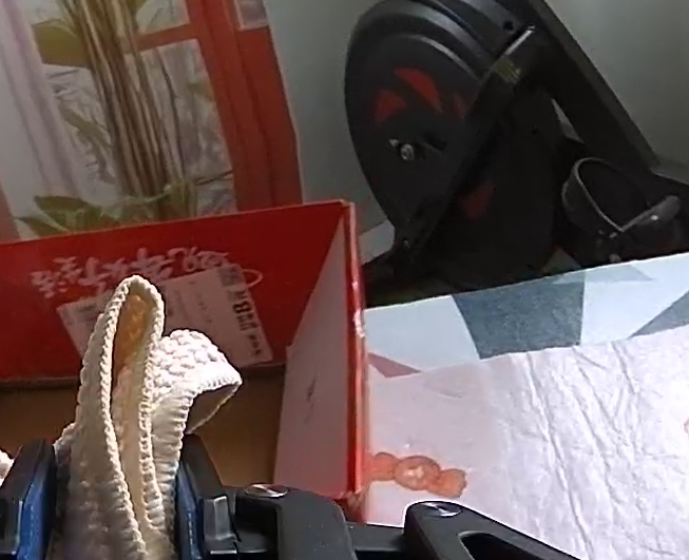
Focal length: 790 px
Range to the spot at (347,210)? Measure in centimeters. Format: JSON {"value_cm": 47.5}
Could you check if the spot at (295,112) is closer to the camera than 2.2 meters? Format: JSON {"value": true}
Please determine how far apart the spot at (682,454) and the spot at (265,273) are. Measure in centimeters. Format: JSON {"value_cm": 28.8}
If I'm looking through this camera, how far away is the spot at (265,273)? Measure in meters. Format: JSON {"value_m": 0.497}
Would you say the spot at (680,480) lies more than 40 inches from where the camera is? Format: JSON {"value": false}
